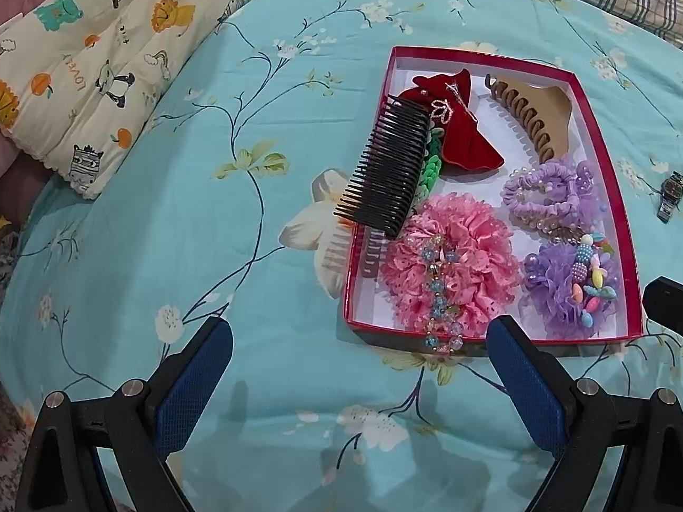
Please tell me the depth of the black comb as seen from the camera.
239 mm.

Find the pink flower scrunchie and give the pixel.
(x=453, y=258)

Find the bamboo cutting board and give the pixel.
I can't spot any bamboo cutting board.

